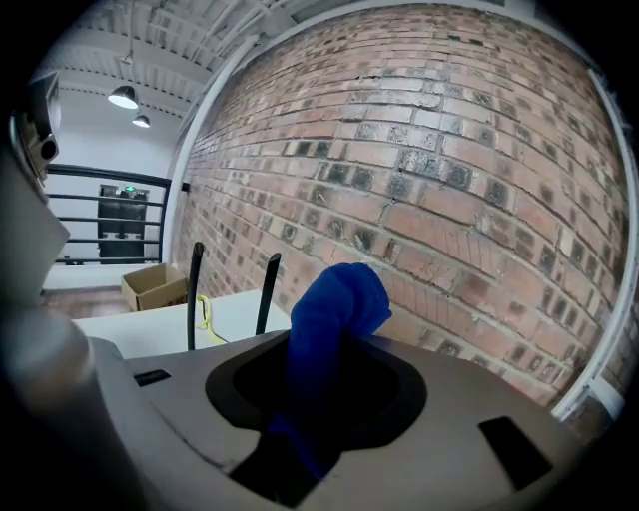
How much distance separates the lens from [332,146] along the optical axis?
0.35 meters

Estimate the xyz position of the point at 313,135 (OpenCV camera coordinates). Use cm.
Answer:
(-2.0, -36.1, 38.1)

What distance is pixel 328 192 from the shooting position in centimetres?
35.6

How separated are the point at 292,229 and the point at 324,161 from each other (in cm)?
20.6

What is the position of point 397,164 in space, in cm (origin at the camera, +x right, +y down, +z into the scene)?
(16.6, -19.4, 27.0)

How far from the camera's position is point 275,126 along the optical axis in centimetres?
47.4

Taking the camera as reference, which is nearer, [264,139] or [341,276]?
[341,276]

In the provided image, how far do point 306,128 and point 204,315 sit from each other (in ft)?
1.97

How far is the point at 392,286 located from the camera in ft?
0.93

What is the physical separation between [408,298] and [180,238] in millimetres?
1927

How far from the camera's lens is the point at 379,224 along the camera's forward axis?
295 mm

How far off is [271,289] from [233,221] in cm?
56.8

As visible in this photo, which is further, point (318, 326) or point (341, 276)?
point (341, 276)

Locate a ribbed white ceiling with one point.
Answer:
(150, 39)

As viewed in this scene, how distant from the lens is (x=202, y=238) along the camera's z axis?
820 millimetres

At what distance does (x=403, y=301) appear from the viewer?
0.887 ft

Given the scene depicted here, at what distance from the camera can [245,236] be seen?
1.780ft

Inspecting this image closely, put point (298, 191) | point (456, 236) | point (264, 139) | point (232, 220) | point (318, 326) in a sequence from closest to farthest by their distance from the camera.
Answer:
point (318, 326) → point (456, 236) → point (298, 191) → point (264, 139) → point (232, 220)
